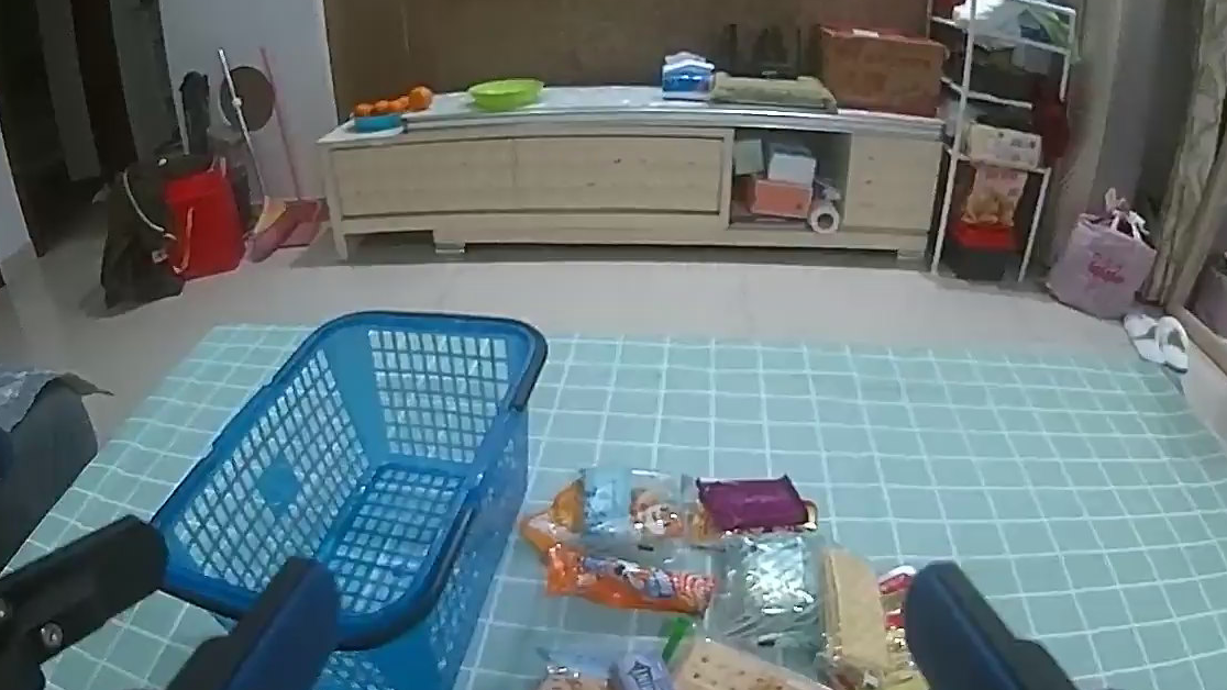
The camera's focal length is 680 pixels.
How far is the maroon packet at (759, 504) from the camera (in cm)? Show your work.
Real size ~ 7.6 cm
Edge pixels: (700, 508), (809, 502)
Apparent size = sqrt((809 - 700)**2 + (508 - 502)**2) = 109 px
Depth = focal length * real size / apparent size = 680 * 7.6 / 109 = 47.4 cm
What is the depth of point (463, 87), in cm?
185.2
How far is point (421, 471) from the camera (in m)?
0.501
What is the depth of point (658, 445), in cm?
52.3
